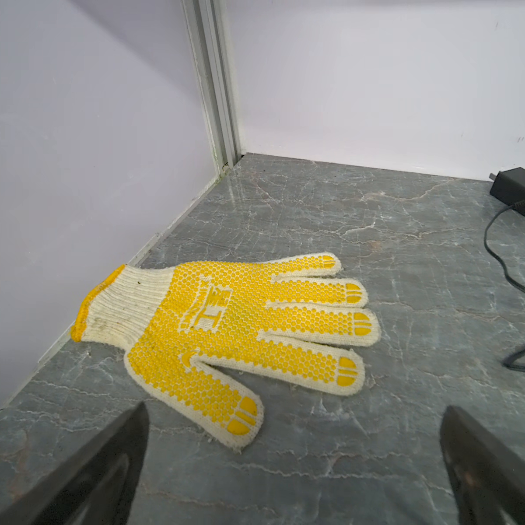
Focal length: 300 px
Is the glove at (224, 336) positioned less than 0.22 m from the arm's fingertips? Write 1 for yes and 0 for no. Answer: 1
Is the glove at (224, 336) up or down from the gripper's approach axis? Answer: down
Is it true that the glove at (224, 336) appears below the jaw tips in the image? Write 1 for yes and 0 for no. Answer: 0
